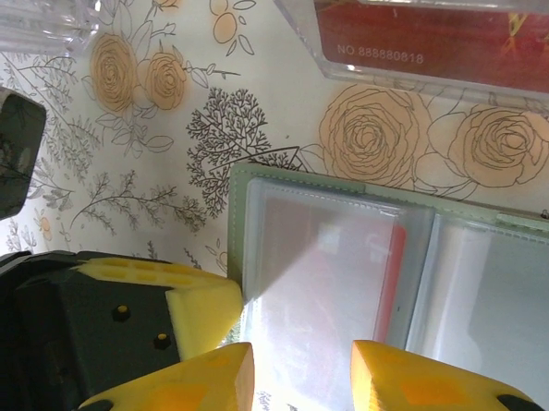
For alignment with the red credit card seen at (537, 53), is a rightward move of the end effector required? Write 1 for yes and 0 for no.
1
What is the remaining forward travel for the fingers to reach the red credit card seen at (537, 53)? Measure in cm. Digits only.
2.3
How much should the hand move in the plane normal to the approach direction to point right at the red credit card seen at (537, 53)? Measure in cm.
5.5 right, 7.2 up
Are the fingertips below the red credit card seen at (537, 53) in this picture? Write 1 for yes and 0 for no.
1
